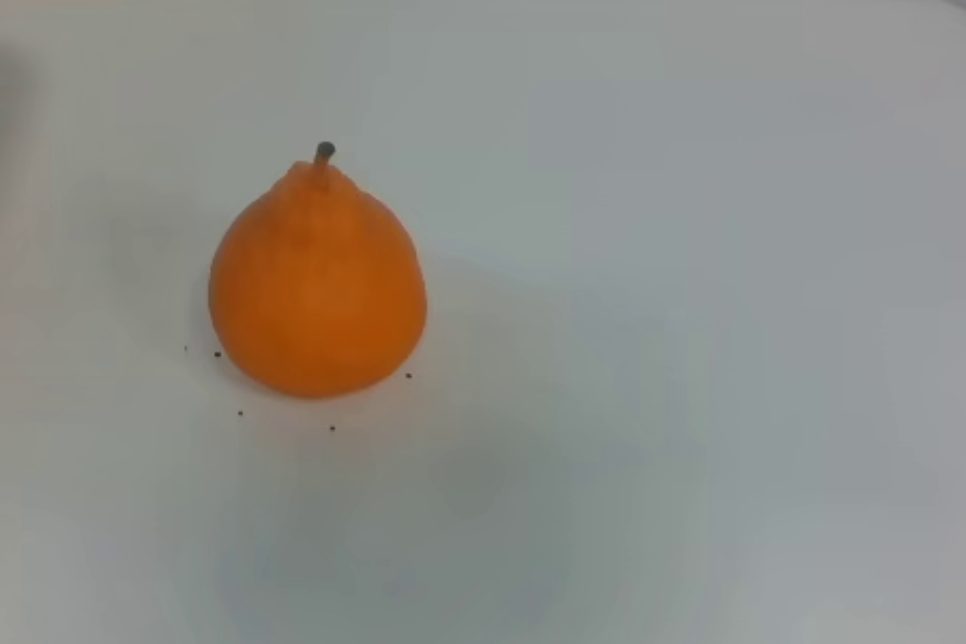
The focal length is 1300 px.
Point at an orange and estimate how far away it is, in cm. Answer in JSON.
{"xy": [316, 282], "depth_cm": 46.1}
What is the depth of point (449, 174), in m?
0.588
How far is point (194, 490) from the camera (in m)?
0.473
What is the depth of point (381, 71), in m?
0.640
